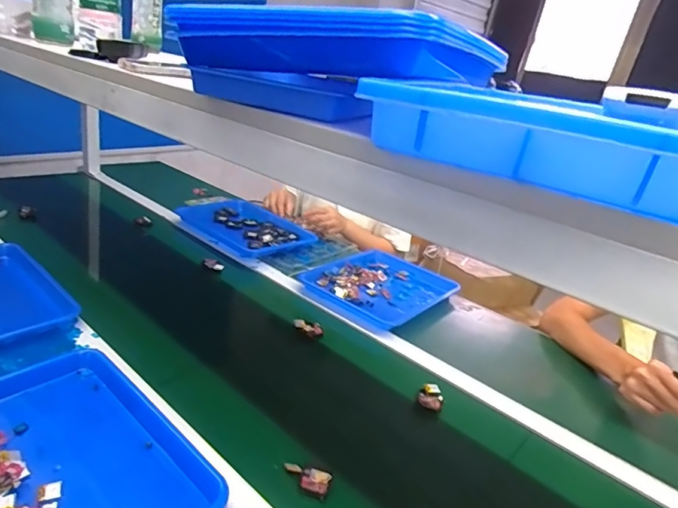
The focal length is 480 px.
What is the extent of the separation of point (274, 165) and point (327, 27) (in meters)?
0.123

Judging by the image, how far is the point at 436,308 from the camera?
1049 millimetres

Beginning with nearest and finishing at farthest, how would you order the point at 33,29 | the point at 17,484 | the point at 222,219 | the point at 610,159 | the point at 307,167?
the point at 610,159 → the point at 307,167 → the point at 17,484 → the point at 33,29 → the point at 222,219

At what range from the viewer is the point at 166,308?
4.089 ft

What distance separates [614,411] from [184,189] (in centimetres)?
145.2

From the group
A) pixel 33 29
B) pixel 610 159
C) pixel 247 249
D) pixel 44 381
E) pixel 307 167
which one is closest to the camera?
pixel 610 159

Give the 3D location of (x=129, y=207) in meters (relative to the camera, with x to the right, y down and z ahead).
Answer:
(-0.724, -0.163, 1.585)

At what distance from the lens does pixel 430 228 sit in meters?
0.350

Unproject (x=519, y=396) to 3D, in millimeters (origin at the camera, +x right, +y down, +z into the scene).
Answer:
(333, 267, 938)

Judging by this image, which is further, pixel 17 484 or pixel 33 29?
pixel 33 29

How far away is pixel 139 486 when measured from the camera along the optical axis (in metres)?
0.503

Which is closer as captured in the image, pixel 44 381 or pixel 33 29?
pixel 44 381

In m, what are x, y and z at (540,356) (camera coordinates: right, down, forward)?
(0.384, 0.198, 0.973)

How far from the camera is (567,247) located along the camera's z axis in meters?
0.299

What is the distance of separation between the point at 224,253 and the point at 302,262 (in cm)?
18.8

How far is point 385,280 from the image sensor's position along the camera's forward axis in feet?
3.613

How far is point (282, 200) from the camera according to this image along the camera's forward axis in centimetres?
130.8

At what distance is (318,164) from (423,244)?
7.972 feet

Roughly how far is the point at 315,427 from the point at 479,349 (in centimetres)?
46.9

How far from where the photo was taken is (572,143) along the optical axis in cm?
27.3

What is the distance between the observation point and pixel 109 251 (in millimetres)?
1504

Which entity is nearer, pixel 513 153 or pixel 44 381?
pixel 513 153

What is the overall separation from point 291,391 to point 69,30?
35.55 inches
